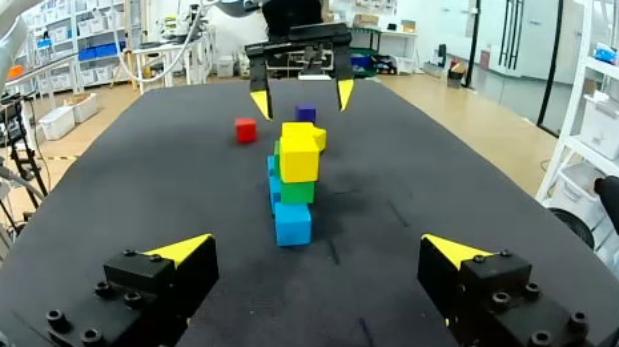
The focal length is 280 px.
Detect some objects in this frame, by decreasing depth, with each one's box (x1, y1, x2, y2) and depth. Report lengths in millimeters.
purple block: [296, 104, 317, 124]; 496 mm
red block: [234, 118, 257, 144]; 421 mm
blue block: [269, 177, 282, 214]; 284 mm
green block: [281, 182, 315, 203]; 249 mm
blue block: [274, 202, 311, 247]; 235 mm
yellow block: [280, 134, 319, 183]; 227 mm

